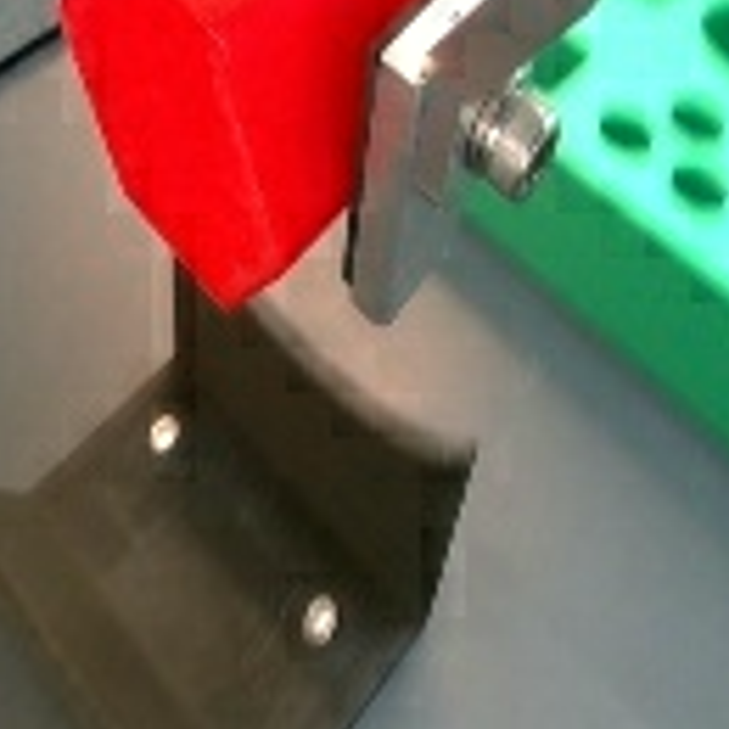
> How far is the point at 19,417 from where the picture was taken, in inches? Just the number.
12.5
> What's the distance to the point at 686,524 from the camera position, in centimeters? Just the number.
33.8
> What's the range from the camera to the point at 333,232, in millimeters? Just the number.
386
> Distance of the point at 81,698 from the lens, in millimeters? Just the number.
233
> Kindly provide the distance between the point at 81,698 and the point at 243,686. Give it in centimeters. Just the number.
5.7
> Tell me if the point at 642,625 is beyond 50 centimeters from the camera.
no
